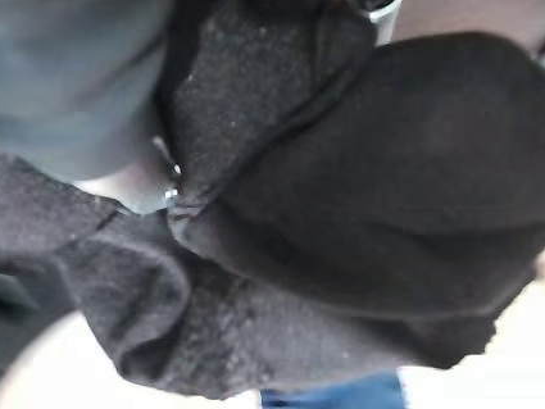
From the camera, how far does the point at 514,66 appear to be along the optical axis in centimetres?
9.0

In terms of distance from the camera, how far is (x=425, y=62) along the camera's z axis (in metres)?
0.09

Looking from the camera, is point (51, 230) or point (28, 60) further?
point (51, 230)

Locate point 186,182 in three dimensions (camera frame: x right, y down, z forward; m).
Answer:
(-0.020, -0.005, 0.091)

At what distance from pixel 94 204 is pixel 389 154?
0.233ft

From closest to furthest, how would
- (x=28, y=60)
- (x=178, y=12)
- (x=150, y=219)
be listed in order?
(x=28, y=60), (x=178, y=12), (x=150, y=219)

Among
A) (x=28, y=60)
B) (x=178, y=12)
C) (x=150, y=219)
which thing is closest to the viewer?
(x=28, y=60)

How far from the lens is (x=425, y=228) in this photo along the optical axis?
97mm

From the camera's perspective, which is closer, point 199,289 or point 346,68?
point 346,68

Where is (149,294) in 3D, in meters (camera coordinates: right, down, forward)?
(-0.035, 0.025, 0.112)

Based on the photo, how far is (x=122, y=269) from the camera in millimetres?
109

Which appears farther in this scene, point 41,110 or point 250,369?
point 250,369

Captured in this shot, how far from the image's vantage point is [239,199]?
0.10m

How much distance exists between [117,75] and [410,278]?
0.08 m

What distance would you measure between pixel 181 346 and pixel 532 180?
96 mm

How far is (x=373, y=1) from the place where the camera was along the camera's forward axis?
0.10m

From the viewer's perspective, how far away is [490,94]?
3.54 inches

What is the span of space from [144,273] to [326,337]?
0.05 metres

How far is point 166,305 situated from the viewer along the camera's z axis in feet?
0.37

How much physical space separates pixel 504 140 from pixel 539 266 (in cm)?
4.4

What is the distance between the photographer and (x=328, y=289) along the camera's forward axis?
0.10 m

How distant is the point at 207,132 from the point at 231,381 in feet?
0.25

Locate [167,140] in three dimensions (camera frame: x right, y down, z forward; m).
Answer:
(-0.023, -0.014, 0.087)
